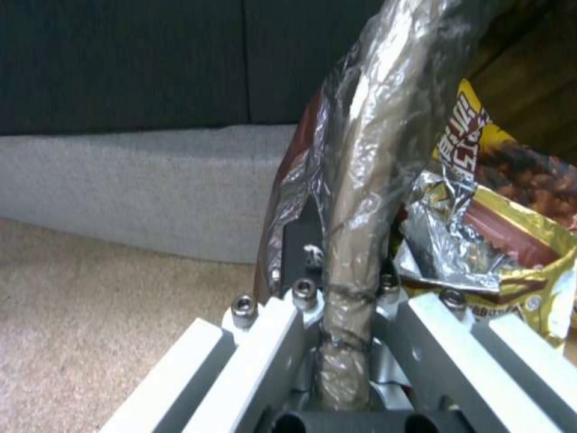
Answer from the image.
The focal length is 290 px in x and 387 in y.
Prompt: How far away from the viewer does the bin located at [162, 186] sit, in centimeters? Round it.
Response: 36

Prompt: What distance is the spot at pixel [88, 284] from the camera at, in centimeters? Round it.
Response: 44

Prompt: Given the spot at pixel [65, 389] and the spot at pixel [170, 253], return the one farther from the camera.
Response: spot at pixel [170, 253]

Prompt: Which object lies further away from the lens, the spot at pixel [36, 100] or the spot at pixel [146, 248]?
Response: spot at pixel [146, 248]

Prompt: Find the distance between the spot at pixel [236, 140] and the camera. (in centimeters) Round it.
Response: 34

Prompt: Find out if the spot at pixel [128, 267] is farther than 20 centimetres from the camera
Write 1 for yes and 0 for no.
Response: 1

